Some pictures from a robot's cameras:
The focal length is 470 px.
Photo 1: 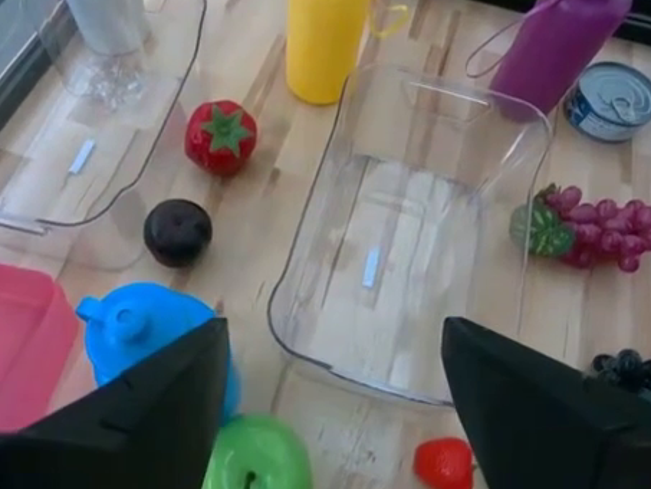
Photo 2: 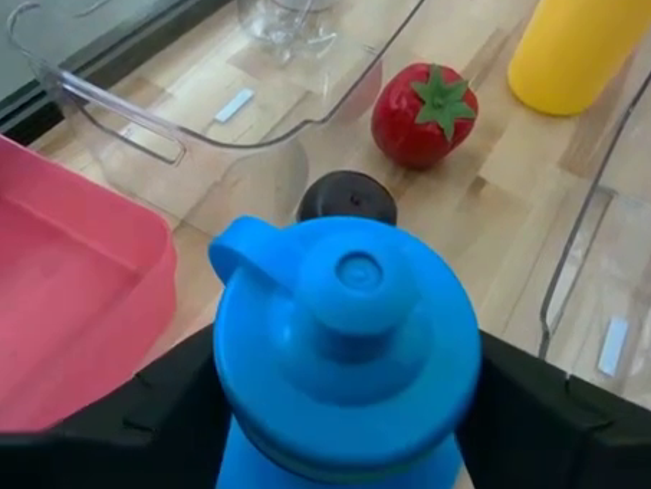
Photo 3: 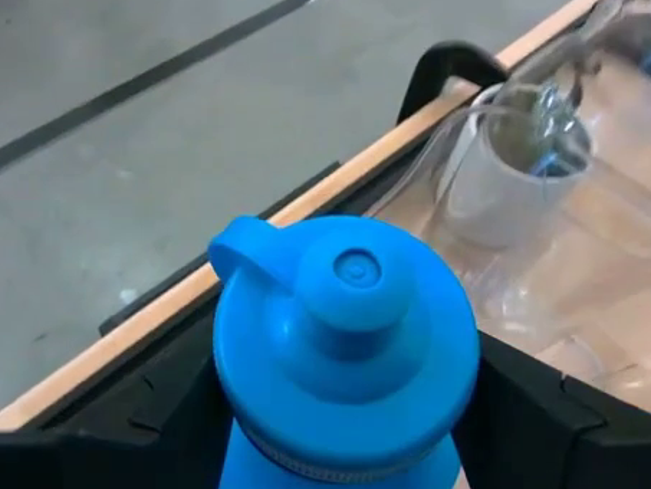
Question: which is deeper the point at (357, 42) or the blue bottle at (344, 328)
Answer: I think the point at (357, 42).

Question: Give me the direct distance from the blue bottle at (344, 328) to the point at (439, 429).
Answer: That's roughly 2.3 cm.

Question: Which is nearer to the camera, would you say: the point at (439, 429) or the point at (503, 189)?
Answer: The point at (439, 429), it seems.

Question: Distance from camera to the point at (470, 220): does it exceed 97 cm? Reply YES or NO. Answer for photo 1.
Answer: NO

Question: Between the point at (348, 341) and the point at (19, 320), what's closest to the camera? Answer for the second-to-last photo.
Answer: The point at (348, 341).

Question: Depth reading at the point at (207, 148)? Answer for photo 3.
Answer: It's about 142.5 cm away.

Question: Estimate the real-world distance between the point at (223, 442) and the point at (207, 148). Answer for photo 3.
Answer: Straight line: 142.3 cm.

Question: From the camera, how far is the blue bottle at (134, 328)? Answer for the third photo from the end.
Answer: 19.0 cm, roughly.

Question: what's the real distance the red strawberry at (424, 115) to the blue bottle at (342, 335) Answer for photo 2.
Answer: I get 25.1 cm.

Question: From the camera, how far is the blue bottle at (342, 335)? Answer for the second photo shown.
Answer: I'd say 6.7 cm.

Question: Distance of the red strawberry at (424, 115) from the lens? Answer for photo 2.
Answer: Around 29.3 cm.

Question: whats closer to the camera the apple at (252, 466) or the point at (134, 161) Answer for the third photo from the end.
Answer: The apple at (252, 466) is closest.

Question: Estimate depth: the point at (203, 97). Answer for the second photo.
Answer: The depth is 35.9 cm.

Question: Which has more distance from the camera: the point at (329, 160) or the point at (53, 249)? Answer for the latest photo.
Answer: The more distant is the point at (329, 160).

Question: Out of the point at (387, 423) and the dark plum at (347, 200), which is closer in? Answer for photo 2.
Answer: It looks like the point at (387, 423) is nearer.

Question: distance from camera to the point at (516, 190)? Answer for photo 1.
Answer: 42.2 cm or so.

